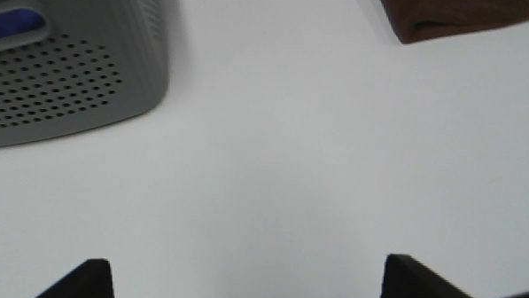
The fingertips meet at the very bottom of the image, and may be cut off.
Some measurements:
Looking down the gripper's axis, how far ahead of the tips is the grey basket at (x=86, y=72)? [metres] 0.278 m
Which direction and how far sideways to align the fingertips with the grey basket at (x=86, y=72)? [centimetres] left: 13.1 cm
